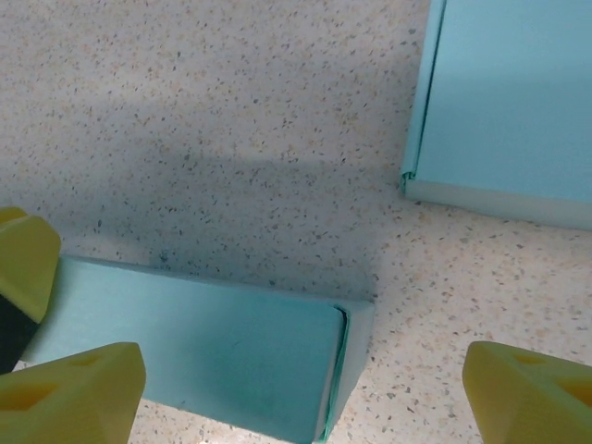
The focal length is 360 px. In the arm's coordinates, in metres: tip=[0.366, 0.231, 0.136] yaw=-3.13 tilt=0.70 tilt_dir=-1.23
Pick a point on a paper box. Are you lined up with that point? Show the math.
Paper box: pixel (265, 361)
Where the gripper would land, going straight down: (321, 348)
Gap right in the image: about -0.018 m
Gap up in the image: about -0.005 m
Image right, in the arm's axes = (cos(yaw), sin(yaw)) = (cos(-3.13), sin(-3.13)) = (-1.000, -0.012)
Image up, in the arm's axes = (-sin(yaw), cos(yaw)) = (0.012, -1.000)
Move = gap right * image right + gap up * image up = -0.018 * (-1.000, -0.012) + (-0.005) * (0.012, -1.000) = (0.018, 0.005) m
New position = tip + move = (0.366, 0.231) + (0.018, 0.005) = (0.384, 0.236) m
Length of the move = sqrt(0.018^2 + 0.005^2) = 0.019 m
Lined up (within 0.02 m)? 0.019 < 0.02, so yes
